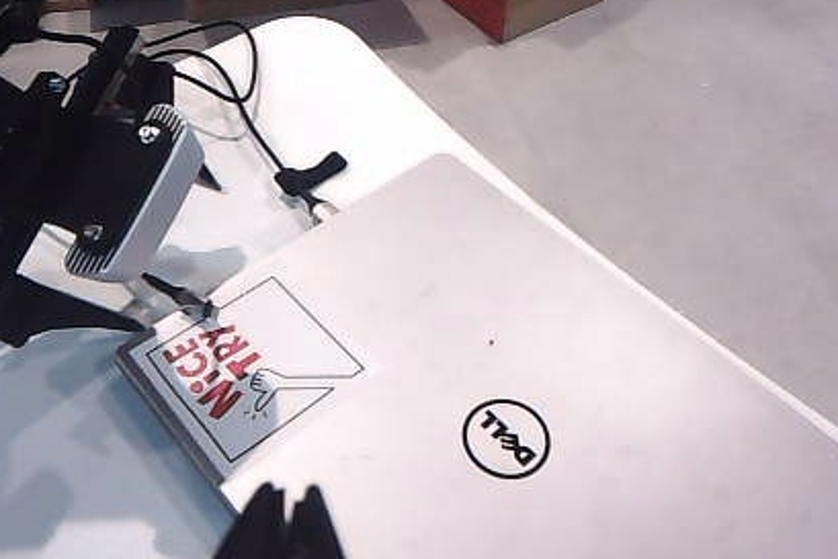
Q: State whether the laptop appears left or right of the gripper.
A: Easy: right.
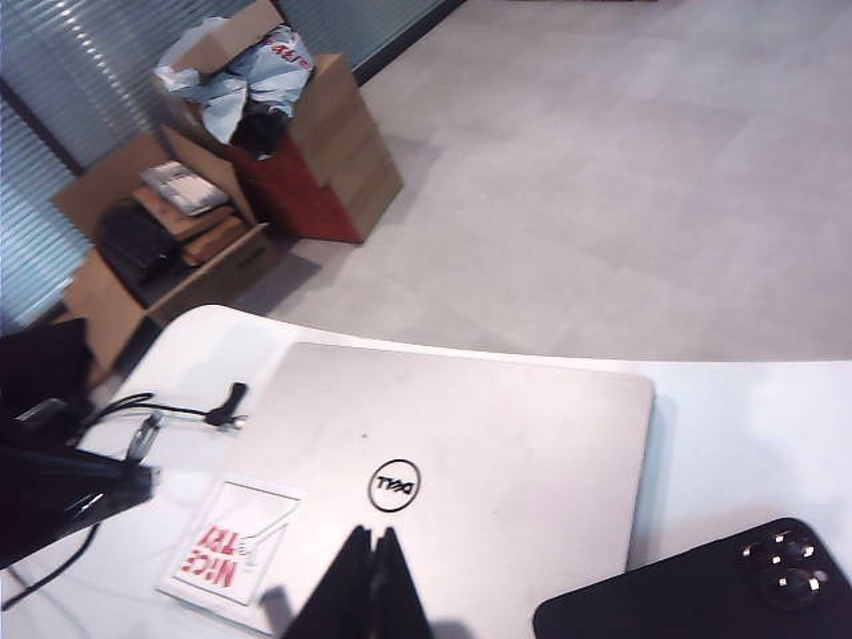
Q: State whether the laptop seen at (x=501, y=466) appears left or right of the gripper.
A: Easy: right.
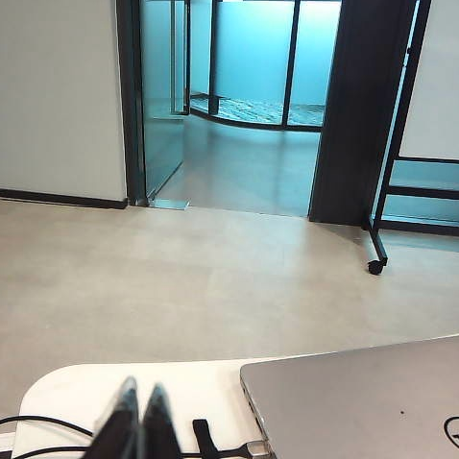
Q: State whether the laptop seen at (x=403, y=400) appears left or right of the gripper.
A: Easy: right.
